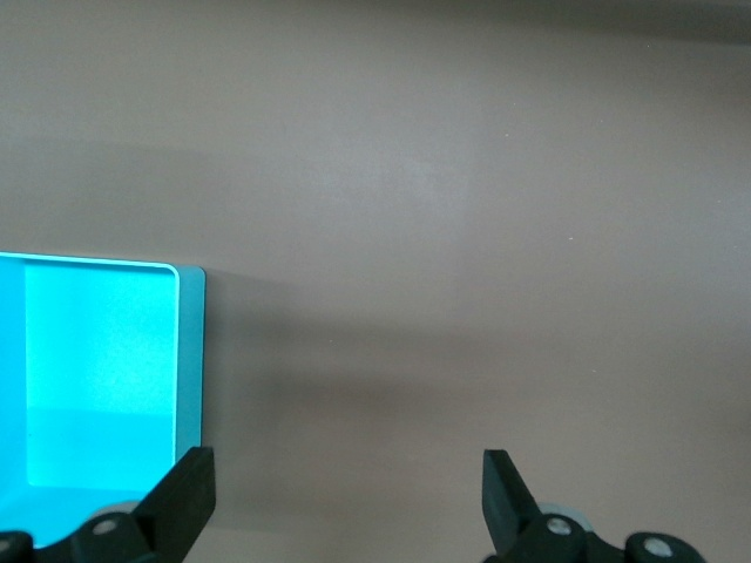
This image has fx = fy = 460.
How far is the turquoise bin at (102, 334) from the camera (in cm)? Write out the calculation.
Real size ≈ 30.8 cm
Edge pixels: (102, 259), (102, 506)
Apparent size = 506 - 259 = 247 px
Distance from the camera = focal length * real size / apparent size = 460 * 30.8 / 247 = 57.4 cm
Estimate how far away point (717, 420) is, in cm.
59.9
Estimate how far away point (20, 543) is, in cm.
9.6
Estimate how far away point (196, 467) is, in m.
0.136
